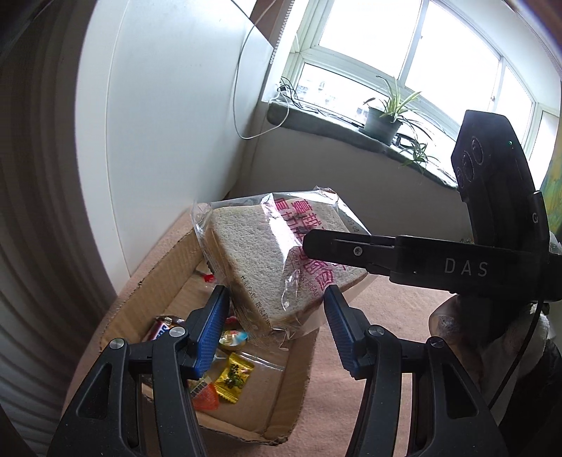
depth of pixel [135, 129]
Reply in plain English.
Along the camera's viewing axis, pixel [135, 129] is 17.0 centimetres out.

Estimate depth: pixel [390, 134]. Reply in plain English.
Pixel [390, 134] lies at roughly 67.8 centimetres from the camera.

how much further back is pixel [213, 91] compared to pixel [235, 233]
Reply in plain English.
Pixel [213, 91] sits deeper in the scene than pixel [235, 233], by 18.6 centimetres.

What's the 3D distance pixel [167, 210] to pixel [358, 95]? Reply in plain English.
The distance of pixel [167, 210] from pixel [358, 95] is about 144.6 centimetres.

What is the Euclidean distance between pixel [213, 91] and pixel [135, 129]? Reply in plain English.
distance from pixel [213, 91] to pixel [135, 129] is roughly 20.3 centimetres

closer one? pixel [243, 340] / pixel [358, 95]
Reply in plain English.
In the comparison between pixel [243, 340] and pixel [358, 95], the closer to the camera is pixel [243, 340].

